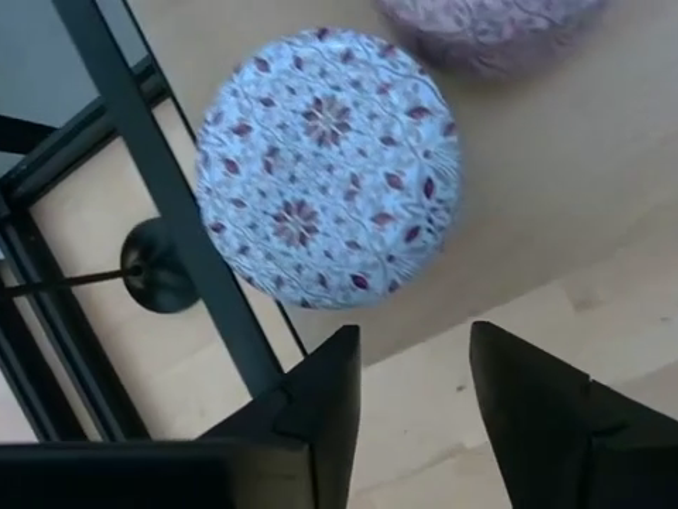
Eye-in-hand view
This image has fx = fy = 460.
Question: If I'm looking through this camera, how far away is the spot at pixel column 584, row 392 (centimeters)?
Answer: 7

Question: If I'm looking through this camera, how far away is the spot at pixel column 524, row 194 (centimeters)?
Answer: 26

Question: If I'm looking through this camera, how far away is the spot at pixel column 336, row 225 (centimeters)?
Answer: 10

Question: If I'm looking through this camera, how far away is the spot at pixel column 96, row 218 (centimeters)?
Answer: 35

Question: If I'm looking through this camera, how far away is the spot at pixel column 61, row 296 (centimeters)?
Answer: 35

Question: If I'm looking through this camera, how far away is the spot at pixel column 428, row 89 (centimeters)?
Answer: 9

